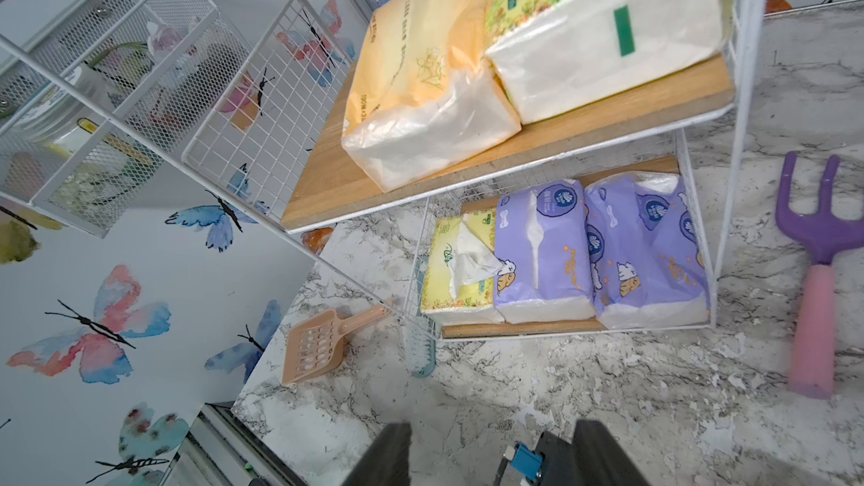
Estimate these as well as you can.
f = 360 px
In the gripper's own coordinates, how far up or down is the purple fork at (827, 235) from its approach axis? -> down: 5.0 centimeters
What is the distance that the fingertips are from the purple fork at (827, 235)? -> approx 38.4 centimeters
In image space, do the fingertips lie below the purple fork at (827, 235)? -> yes
